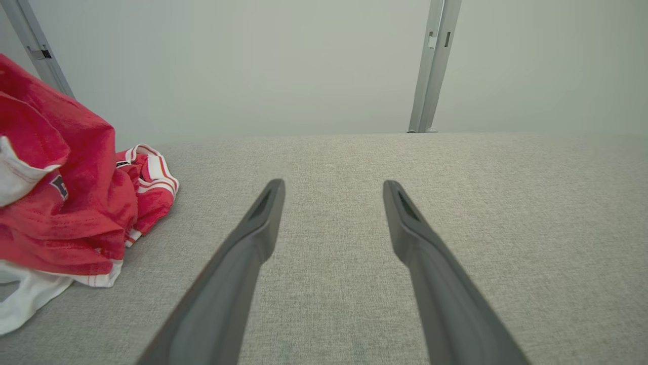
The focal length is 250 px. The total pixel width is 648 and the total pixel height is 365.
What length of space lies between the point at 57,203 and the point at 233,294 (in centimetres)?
20.4

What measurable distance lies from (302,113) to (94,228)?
1.917 ft

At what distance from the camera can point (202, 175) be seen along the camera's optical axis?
0.331 metres

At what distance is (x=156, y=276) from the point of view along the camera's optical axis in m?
0.209

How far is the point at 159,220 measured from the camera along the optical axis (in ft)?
0.863

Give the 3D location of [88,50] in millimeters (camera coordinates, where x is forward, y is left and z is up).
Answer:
(608, 607, 322)

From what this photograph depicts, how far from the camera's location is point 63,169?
0.666 ft

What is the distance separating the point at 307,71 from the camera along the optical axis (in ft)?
2.125

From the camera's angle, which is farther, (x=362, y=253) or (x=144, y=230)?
(x=144, y=230)

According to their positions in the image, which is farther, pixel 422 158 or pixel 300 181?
pixel 422 158

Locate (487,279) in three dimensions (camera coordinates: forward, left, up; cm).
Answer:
(19.9, -13.4, -8.5)

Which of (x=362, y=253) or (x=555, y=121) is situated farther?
(x=555, y=121)

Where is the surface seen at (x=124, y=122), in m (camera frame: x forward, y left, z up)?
(0.723, 0.597, 0.155)

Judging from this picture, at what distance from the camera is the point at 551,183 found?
296 mm

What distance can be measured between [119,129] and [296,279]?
829 mm

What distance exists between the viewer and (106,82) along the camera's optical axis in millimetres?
656

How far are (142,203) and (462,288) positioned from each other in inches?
11.50

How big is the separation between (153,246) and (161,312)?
0.242 ft

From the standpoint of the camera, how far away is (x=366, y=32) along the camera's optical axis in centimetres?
59.7

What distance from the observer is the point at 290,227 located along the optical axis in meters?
0.247

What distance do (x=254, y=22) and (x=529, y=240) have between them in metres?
0.662

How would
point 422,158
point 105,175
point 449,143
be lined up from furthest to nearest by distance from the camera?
point 449,143, point 422,158, point 105,175

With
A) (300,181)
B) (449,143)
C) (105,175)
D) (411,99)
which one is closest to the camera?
(105,175)
